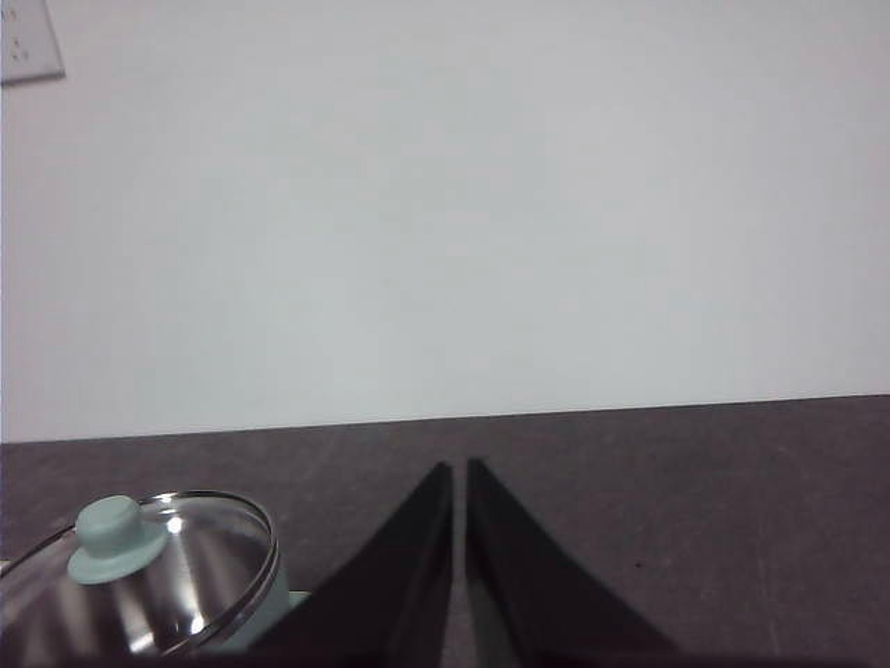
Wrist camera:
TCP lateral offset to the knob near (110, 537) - 18 cm to the left.
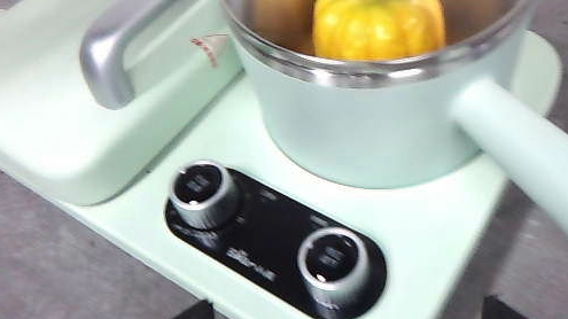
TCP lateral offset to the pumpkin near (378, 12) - 2 cm to the right.
